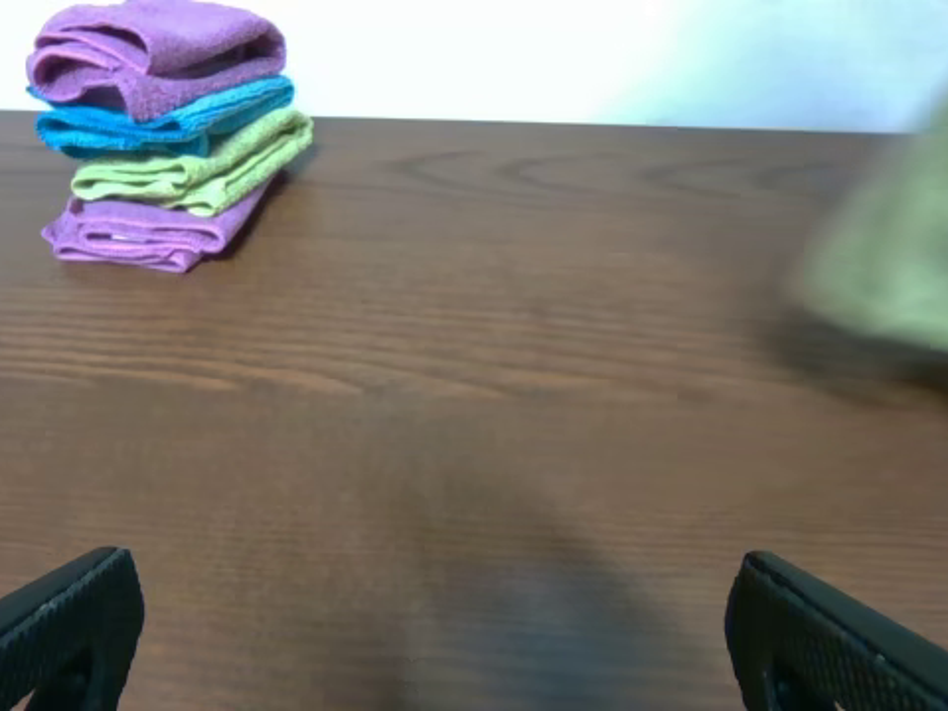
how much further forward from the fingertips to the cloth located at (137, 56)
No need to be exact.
33 cm from the fingertips.
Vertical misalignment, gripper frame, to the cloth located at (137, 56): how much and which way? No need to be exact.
7 cm up relative to the gripper axis.
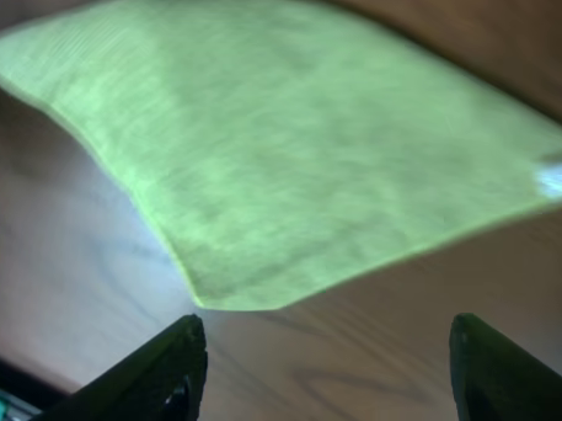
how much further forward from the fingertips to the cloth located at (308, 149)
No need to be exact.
17 cm from the fingertips.
